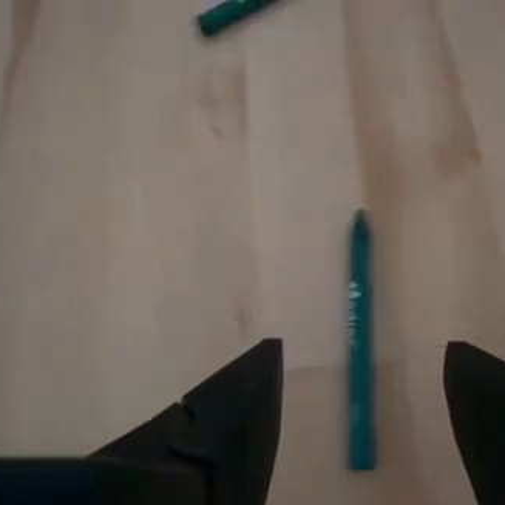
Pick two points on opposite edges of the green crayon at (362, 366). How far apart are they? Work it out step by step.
Real size ≈ 9.2 cm
Endpoints: (362, 210), (362, 470)
Size in the image = 470 - 210 = 260 px
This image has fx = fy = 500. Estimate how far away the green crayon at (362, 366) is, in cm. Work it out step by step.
Distance from the camera = focal length * real size / size in the image = 500 * 9.2 / 260 = 17.7 cm
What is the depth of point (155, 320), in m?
0.166
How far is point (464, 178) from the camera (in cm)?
20.2
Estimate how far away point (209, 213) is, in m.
0.183
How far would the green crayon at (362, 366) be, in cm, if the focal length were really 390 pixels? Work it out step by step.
Distance from the camera = focal length * real size / size in the image = 390 * 9.2 / 260 = 13.8 cm
